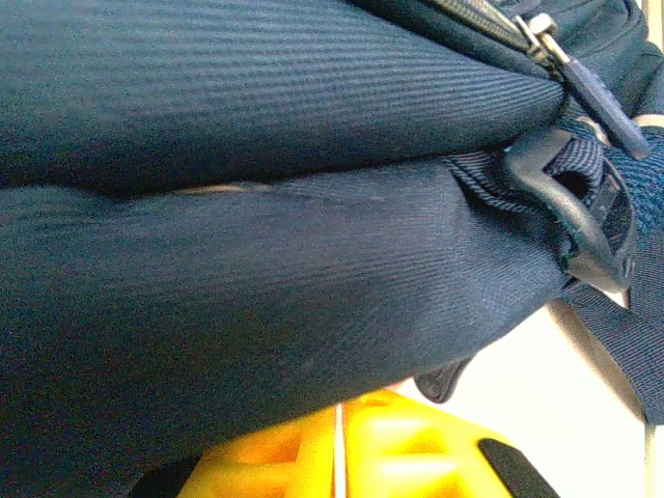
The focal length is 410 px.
Input: Estimate how far from the lens the point at <419, 65> is. Round it.
Output: About 6 cm.
Input: Tell me which of the point at <402, 447> and the point at <526, 334> is more distant from the lens.
Output: The point at <526, 334>.
Input: Is the point at <418, 280> nearer than 3 cm to the camera or not?
Output: Nope.
Input: The point at <486, 153> — depth? Round it.
Output: About 8 cm.
Input: What is the Euclidean distance between the point at <419, 65> and the point at <525, 346>? Round it.
Output: About 17 cm.
